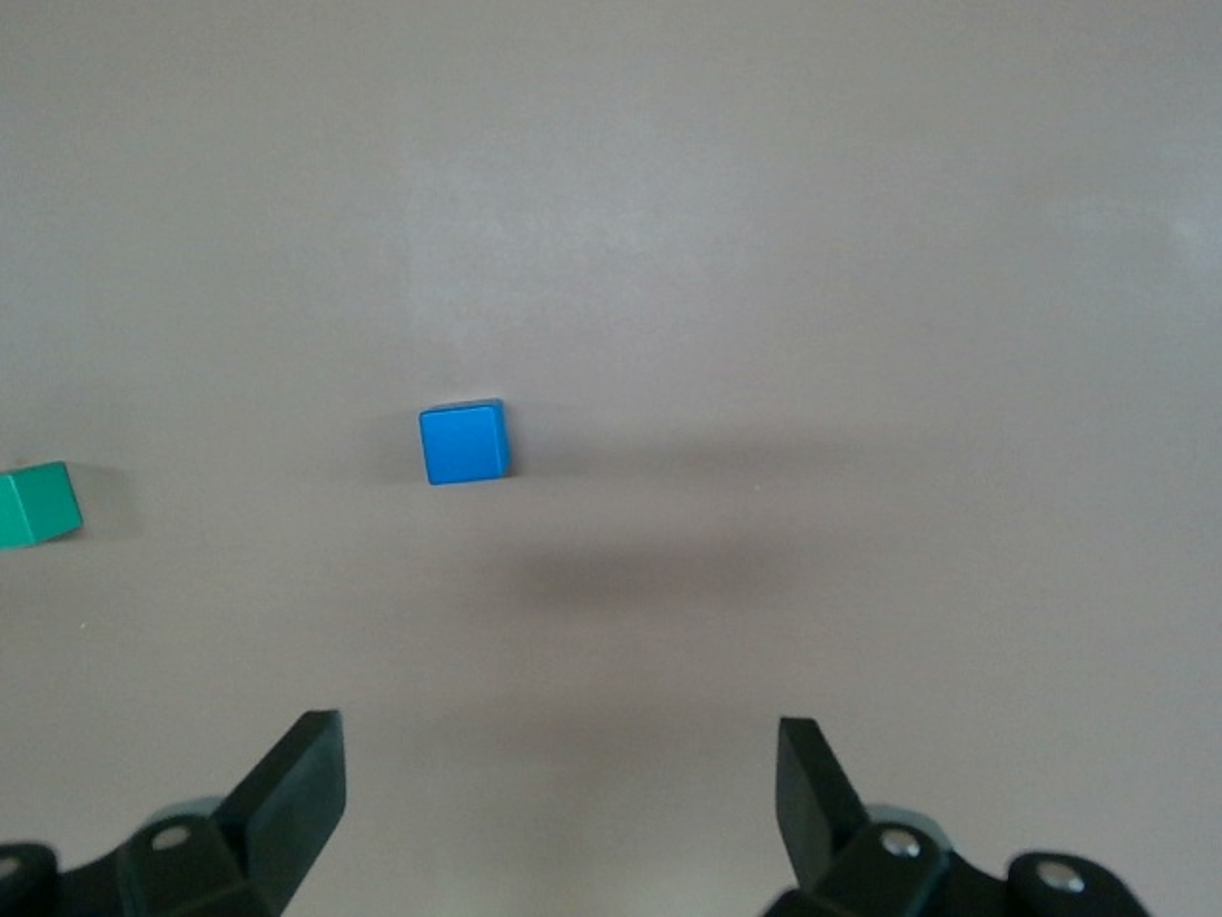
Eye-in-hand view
Width-wise, the blue block near (464,438) comes in at 5.4 cm.
The camera is separated from the blue block near (464,438) by 48.9 cm.
The estimated depth of the green cube near (41,511) from the camera is 50.5 cm.
